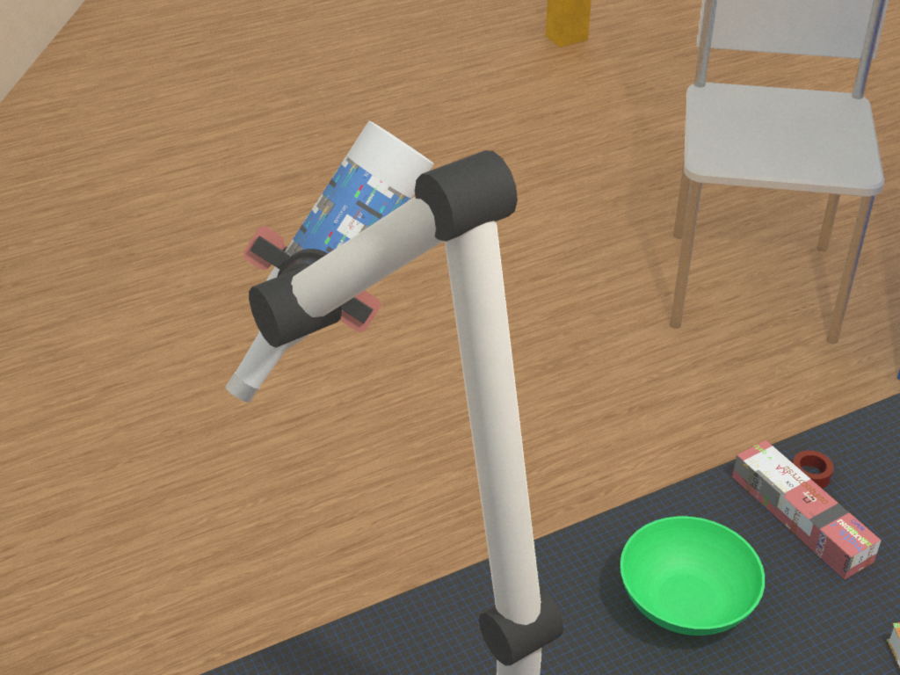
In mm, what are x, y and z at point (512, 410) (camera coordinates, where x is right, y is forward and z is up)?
(51, 1037, -59)

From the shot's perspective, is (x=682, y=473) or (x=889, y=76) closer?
(x=682, y=473)

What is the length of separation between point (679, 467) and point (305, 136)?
1660 mm

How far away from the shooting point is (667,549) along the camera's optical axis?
1452 millimetres

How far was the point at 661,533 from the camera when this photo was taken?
1.449 metres

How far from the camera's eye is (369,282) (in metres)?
0.998

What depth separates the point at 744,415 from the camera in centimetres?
294.0

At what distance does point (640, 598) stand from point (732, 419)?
159.1 centimetres

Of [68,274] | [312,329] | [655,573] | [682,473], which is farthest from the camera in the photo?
[68,274]

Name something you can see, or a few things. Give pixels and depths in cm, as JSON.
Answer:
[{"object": "box", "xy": [806, 509], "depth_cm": 146.8}]

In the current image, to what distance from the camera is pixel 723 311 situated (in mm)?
3225

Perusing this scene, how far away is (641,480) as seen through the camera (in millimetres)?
2786

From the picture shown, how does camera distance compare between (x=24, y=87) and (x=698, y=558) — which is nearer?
(x=698, y=558)

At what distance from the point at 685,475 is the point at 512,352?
54.7 centimetres

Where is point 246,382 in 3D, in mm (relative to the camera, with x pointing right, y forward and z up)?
(-203, 1280, -45)

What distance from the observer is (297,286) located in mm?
1019

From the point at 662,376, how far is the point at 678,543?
1612 mm

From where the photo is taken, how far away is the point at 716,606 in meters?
1.408
